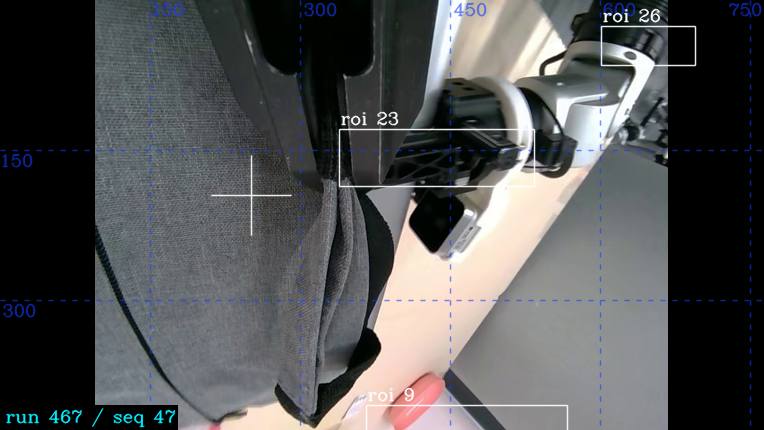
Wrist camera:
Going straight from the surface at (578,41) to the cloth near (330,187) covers 26 centimeters.
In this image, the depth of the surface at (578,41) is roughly 25 centimeters.
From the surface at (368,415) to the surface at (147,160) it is 69 centimeters.
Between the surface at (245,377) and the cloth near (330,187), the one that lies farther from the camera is the surface at (245,377).
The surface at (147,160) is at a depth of 10 centimeters.
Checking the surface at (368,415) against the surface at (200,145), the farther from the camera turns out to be the surface at (368,415).
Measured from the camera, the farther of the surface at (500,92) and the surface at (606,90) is the surface at (606,90).
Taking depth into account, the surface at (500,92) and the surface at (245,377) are 20 centimeters apart.
